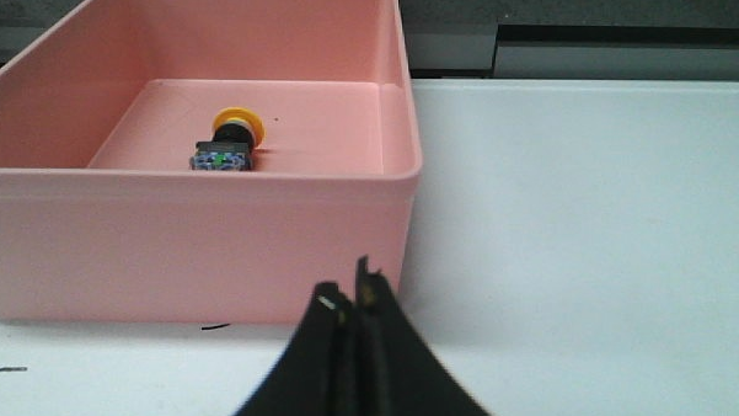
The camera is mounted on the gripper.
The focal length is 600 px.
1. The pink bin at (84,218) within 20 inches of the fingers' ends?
Yep
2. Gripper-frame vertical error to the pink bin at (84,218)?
Down by 2.1 inches
